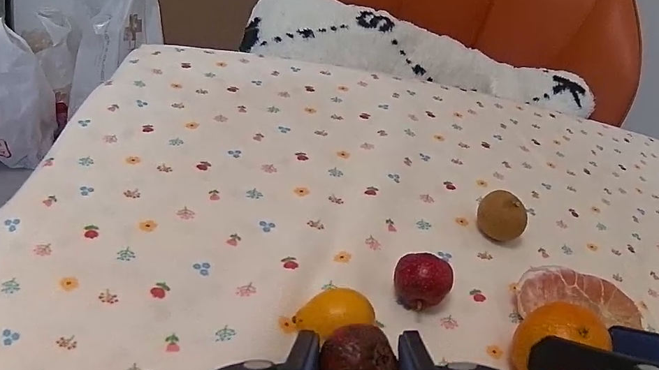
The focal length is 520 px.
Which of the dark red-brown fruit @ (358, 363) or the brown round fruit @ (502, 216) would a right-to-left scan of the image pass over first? the brown round fruit
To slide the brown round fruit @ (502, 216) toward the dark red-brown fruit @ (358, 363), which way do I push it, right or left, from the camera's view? left
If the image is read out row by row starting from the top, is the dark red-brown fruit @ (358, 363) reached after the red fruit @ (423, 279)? yes
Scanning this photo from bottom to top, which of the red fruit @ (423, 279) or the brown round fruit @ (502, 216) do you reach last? the brown round fruit
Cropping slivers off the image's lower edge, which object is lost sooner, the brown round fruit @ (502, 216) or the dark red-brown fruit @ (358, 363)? the dark red-brown fruit
